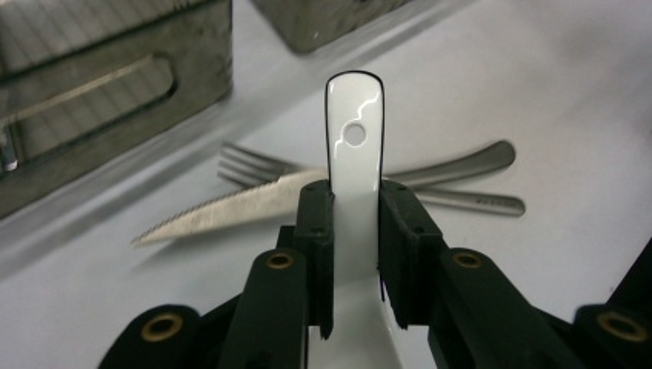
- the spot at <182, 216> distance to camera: 0.152 metres
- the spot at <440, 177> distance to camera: 0.210 metres
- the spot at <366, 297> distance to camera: 0.089 metres
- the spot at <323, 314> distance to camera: 0.077 metres
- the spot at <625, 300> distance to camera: 0.214 metres
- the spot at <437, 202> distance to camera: 0.203 metres
